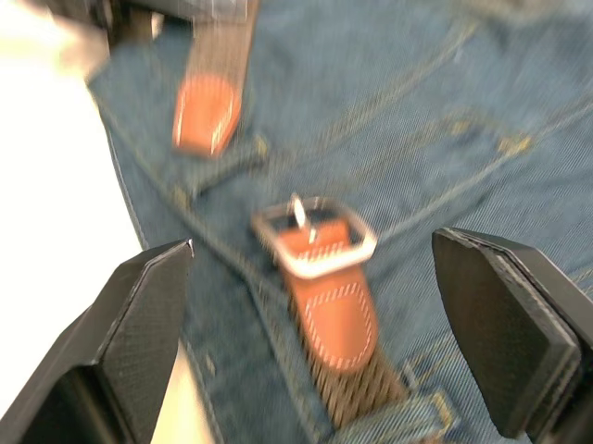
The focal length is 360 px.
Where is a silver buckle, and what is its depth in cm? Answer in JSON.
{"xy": [306, 268], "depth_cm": 14.5}
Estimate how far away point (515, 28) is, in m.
0.242
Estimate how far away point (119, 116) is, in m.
0.232
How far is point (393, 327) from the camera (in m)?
0.159
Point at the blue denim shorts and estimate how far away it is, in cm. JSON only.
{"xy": [431, 115], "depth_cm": 21.4}
